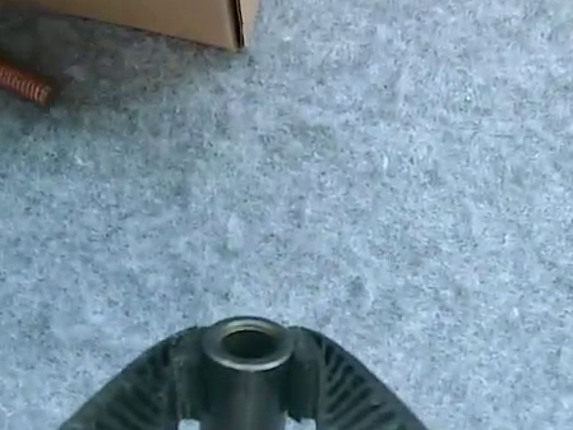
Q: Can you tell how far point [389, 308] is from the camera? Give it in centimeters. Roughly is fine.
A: 18 cm
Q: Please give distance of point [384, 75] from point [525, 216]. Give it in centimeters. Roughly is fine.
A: 6 cm
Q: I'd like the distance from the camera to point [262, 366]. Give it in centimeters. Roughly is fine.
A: 11 cm
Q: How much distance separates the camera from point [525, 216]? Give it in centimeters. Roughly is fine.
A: 18 cm
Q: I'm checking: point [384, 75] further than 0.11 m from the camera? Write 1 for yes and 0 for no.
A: 1
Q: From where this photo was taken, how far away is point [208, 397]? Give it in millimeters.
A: 112 mm
